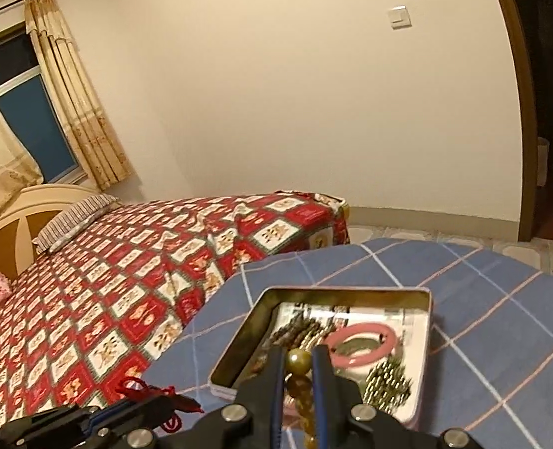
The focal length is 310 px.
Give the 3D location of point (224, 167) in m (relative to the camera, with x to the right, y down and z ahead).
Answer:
(-0.369, -0.411, 2.141)

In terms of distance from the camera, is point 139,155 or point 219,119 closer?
point 219,119

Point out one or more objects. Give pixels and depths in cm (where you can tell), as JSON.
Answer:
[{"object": "red patterned cover", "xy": [128, 286], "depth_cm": 62.1}, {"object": "open tin box", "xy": [249, 329], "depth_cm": 33.3}, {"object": "golden bead strand", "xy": [300, 384]}, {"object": "round blue checked table", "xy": [527, 351], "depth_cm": 19.8}, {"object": "pink bangle", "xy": [365, 343]}]

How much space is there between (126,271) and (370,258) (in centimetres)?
62.8

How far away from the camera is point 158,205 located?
1.31 meters

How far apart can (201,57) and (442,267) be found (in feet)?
6.19

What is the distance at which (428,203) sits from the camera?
1383 mm

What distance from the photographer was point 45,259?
4.883 ft

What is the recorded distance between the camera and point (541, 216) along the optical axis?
3.975 feet

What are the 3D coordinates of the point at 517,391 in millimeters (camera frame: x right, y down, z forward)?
(211, 135, 173)

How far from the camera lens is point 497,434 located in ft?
0.50

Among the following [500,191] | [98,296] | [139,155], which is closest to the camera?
[98,296]

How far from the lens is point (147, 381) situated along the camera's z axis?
33.8 cm

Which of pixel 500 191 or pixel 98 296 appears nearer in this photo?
pixel 98 296

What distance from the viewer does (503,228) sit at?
1.17 m

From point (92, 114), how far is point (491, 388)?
249.2 centimetres

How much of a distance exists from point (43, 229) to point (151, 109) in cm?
127.1

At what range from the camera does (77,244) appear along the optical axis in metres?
1.36
